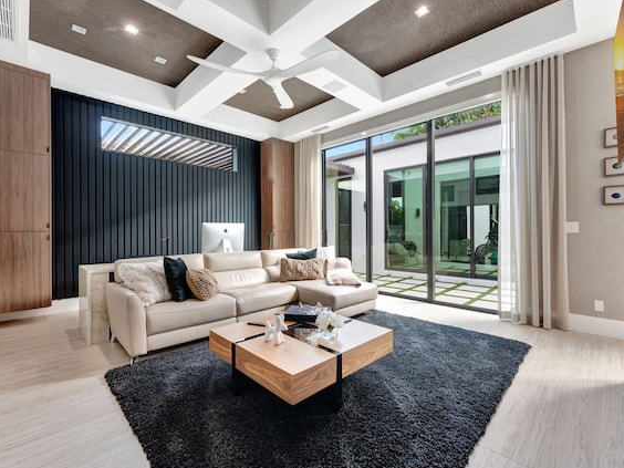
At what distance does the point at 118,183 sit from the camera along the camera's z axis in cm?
452

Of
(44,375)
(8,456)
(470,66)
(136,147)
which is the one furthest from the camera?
(136,147)

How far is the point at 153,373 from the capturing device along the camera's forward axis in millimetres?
2237

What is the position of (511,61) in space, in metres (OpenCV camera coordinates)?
(2.17, -1.87, 3.36)

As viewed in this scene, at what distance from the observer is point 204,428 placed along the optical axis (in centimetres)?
162

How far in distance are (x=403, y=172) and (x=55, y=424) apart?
4.72m

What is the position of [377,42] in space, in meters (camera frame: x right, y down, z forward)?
(0.76, -2.22, 3.60)

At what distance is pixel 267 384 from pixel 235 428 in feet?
0.86

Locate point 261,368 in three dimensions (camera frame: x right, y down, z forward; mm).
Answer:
(-277, 746, 1722)

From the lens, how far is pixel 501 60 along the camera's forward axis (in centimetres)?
332

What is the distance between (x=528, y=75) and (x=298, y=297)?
11.8ft

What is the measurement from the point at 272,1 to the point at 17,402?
361cm

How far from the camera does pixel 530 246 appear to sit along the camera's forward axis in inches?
135

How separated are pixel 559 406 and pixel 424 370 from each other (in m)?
0.78

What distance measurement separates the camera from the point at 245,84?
3.92 meters

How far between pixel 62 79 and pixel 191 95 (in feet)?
4.69

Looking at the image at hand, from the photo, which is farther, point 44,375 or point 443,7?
point 443,7

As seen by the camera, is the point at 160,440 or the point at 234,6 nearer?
the point at 160,440

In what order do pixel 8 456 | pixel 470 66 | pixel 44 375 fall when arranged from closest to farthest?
1. pixel 8 456
2. pixel 44 375
3. pixel 470 66

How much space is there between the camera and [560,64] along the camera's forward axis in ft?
10.5

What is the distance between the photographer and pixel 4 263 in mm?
3403

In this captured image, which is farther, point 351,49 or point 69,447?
point 351,49

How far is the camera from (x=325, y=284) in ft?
12.3
